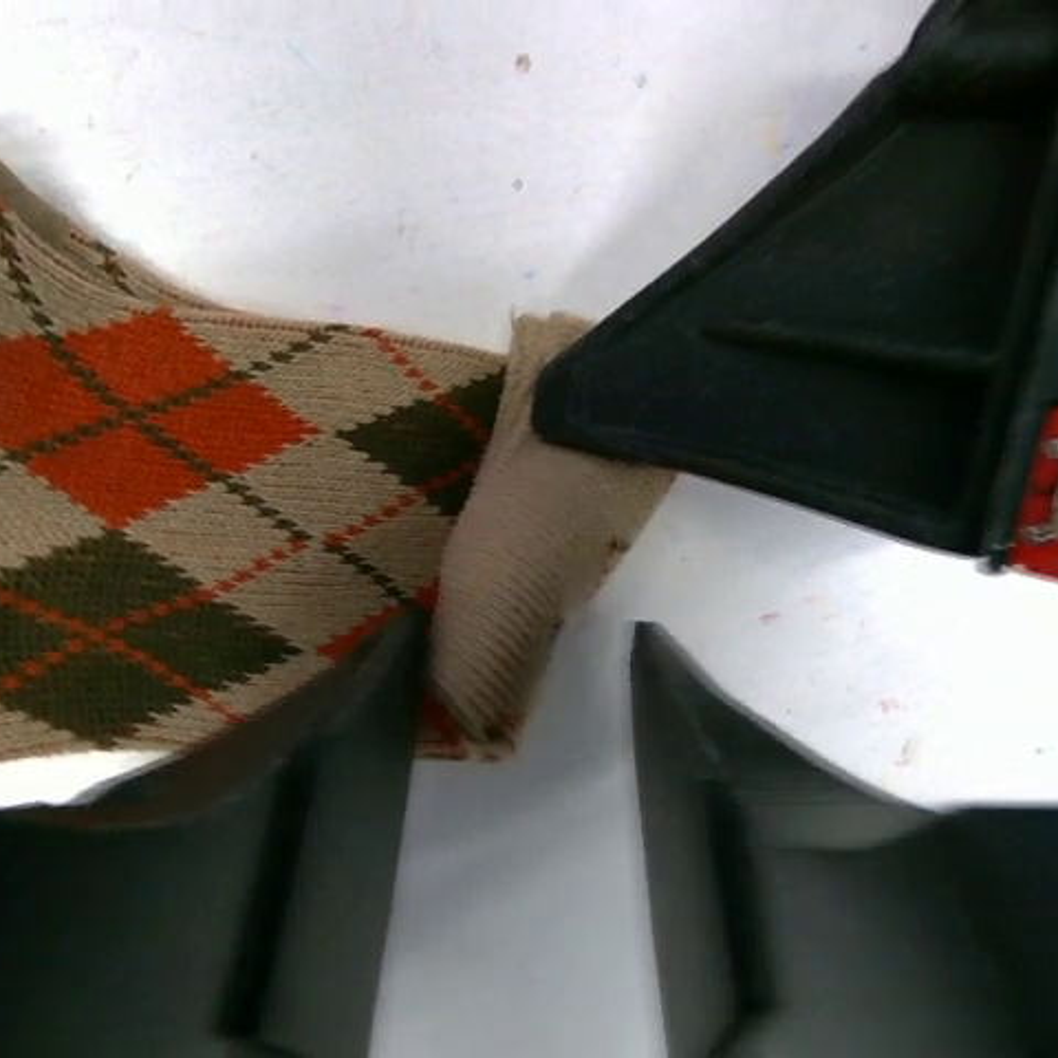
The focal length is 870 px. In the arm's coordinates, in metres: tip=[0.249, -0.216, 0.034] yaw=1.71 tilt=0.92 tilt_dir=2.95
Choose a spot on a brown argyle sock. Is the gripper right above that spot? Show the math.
Brown argyle sock: pixel (146, 505)
Where the gripper would land: (520, 634)
Error right in the image ≈ -0.060 m
Error up in the image ≈ 0.023 m
Image right, in the arm's axes = (cos(yaw), sin(yaw)) = (cos(1.71), sin(1.71)) = (-0.139, 0.990)
Image up, in the arm's axes = (-sin(yaw), cos(yaw)) = (-0.990, -0.139)
Move = error right × image right + error up × image up = -0.060 × (-0.139, 0.990) + 0.023 × (-0.990, -0.139) = (-0.014, -0.063) m
Goal = tip + move = (0.249, -0.216) + (-0.014, -0.063) = (0.235, -0.279) m
Distance to move = √((-0.014)² + (-0.063)²) = 0.065 m
Lined up (within 0.02 m)? 0.065 ≥ 0.02, so no
